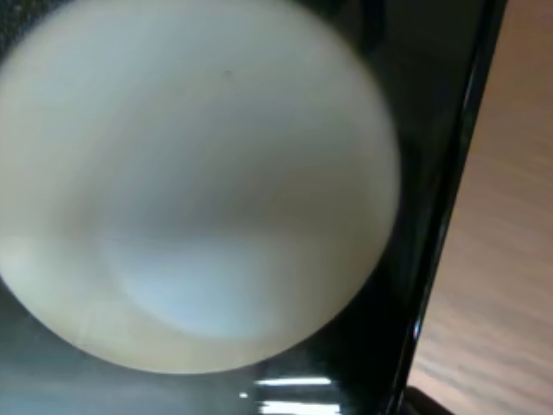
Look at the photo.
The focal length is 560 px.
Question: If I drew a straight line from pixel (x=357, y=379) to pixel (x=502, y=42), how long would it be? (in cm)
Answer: 16.2 cm

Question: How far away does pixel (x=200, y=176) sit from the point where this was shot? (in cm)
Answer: 7.7 cm

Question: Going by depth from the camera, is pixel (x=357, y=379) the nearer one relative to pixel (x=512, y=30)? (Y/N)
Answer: Y

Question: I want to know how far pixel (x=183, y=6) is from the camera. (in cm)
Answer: 7.0 cm

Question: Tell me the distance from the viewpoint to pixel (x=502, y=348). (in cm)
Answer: 26.7 cm

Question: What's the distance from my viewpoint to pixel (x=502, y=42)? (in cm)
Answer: 21.4 cm

